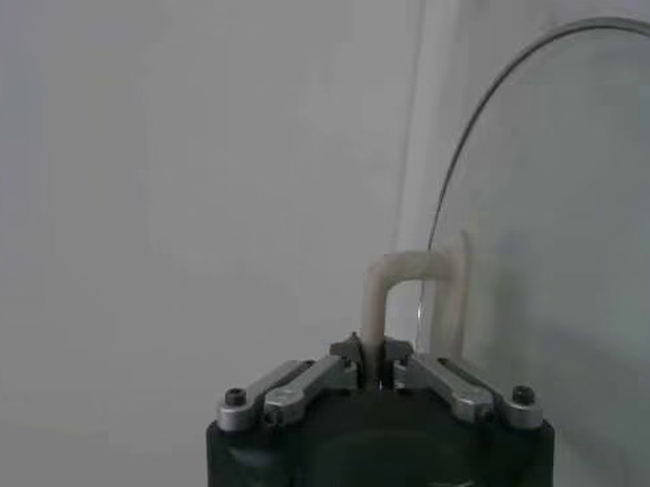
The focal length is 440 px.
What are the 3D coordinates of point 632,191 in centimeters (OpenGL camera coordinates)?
(10.3, 1.8, -14.1)

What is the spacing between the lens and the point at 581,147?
17.0 cm

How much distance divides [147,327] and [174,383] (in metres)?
0.07

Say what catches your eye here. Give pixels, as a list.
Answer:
- handle (375, 302)
- glass disc (608, 250)

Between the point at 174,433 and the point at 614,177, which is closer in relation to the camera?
the point at 614,177

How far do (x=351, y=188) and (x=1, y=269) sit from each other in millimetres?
390

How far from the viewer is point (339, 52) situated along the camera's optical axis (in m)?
0.50

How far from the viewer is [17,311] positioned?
483 millimetres

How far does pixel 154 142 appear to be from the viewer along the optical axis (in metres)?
0.49

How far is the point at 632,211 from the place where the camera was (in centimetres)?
14.0

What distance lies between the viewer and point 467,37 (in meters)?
0.33

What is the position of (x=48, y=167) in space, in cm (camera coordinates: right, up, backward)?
(-29.6, 8.1, -47.6)

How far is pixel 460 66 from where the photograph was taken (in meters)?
0.34

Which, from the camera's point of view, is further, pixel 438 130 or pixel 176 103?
pixel 176 103

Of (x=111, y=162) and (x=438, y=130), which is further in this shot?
(x=111, y=162)

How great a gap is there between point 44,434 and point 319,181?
0.42 metres

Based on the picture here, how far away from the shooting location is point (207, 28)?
1.591 ft

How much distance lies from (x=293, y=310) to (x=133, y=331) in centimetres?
18.1
